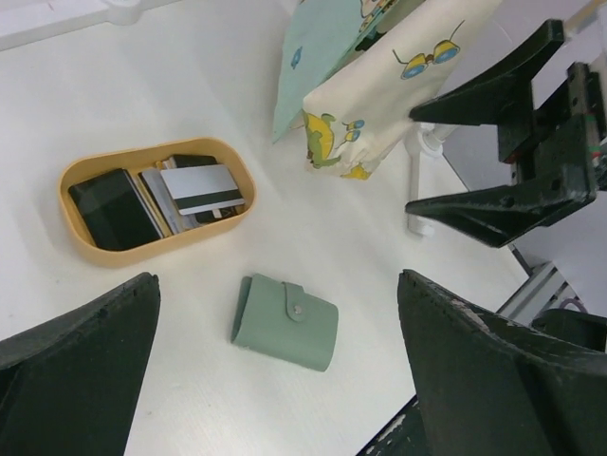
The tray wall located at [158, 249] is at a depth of 38.0 centimetres.
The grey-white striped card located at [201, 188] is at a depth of 42.9 centimetres.
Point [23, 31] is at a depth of 41.9 centimetres.
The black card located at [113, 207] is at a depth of 37.9 centimetres.
